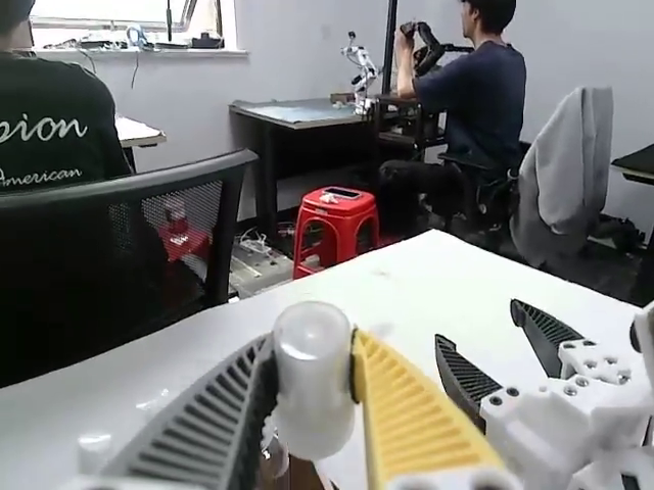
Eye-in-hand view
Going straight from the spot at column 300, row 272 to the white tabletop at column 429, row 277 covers 1.34 m.
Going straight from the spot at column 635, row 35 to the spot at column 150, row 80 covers 2.18 m.
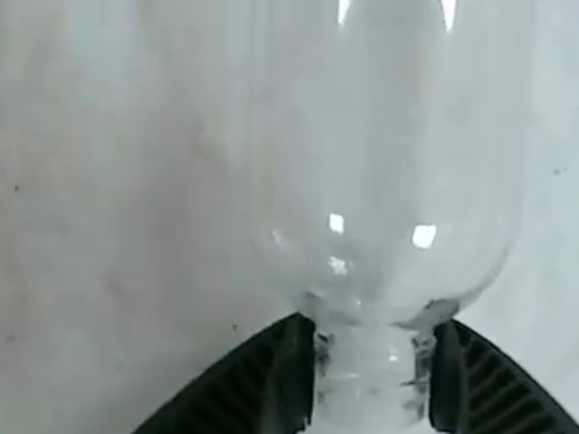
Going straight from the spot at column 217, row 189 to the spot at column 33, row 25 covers 0.04 m.
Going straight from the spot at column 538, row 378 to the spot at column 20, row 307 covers 0.10 m.
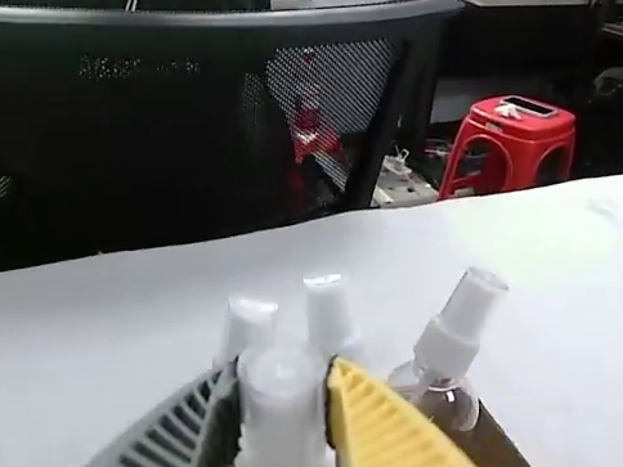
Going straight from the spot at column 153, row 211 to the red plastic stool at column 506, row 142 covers 1.31 m.
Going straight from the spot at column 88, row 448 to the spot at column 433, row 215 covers 0.37 m.
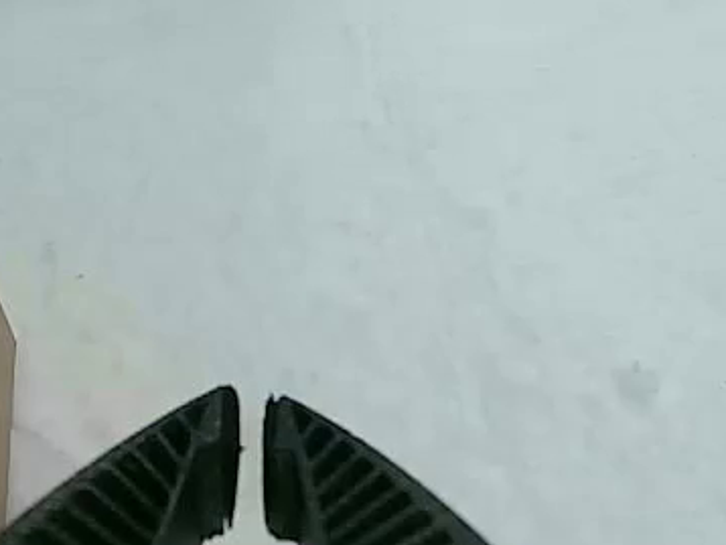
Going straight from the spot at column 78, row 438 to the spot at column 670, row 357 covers 0.17 m.
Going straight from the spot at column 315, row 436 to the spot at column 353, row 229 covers 0.18 m.
